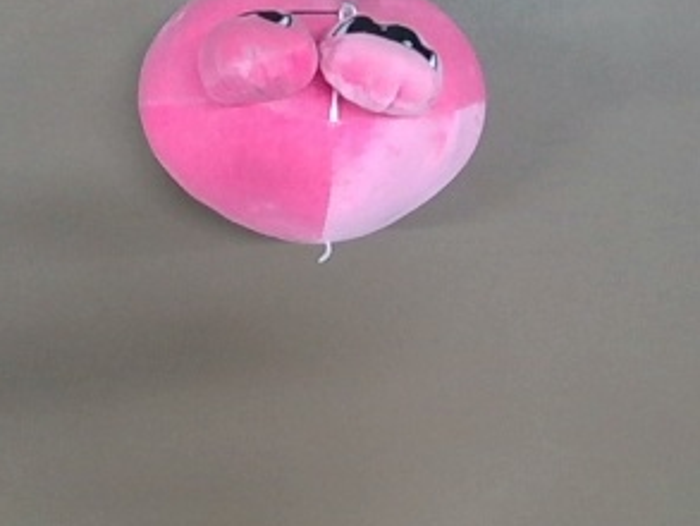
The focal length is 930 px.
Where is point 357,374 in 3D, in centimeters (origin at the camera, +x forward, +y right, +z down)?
(61.7, 0.4, 7.3)

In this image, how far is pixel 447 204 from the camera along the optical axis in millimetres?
590

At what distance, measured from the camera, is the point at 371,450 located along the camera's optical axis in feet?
2.065

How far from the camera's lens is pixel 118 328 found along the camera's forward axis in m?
0.610

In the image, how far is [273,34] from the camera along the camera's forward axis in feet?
1.302

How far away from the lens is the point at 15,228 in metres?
0.594

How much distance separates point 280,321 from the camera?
609mm

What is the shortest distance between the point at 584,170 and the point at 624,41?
83mm

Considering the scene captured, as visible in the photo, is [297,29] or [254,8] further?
[254,8]

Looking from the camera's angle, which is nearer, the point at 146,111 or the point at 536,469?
the point at 146,111

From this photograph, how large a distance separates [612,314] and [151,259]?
0.990ft

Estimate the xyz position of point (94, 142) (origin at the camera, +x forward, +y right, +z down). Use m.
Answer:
(0.581, -0.162, -0.077)

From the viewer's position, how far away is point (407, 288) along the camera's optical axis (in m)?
0.603

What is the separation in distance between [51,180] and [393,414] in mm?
271

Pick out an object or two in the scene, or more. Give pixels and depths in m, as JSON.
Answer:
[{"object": "toy", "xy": [318, 130], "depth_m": 0.436}]

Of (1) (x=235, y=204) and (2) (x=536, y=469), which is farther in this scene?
(2) (x=536, y=469)

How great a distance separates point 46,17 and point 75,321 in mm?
196

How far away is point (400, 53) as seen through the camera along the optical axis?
40.6 centimetres
